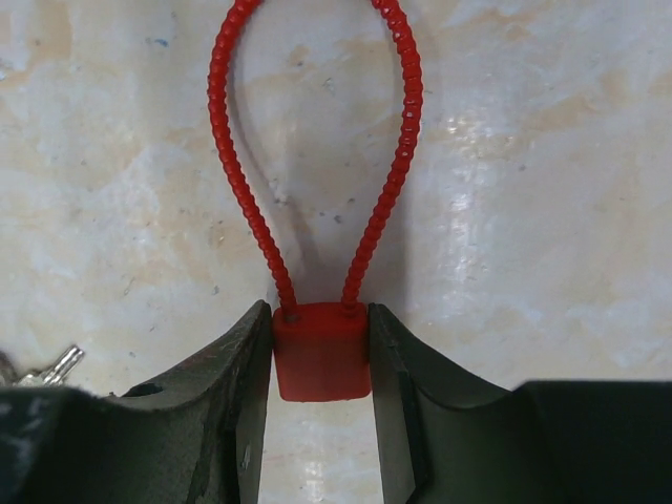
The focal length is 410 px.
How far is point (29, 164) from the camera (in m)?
0.142
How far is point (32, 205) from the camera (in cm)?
14.8
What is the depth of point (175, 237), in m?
0.149
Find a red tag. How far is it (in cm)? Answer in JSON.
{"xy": [320, 351], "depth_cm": 13.7}
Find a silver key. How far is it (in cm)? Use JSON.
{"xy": [55, 375], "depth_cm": 17.5}
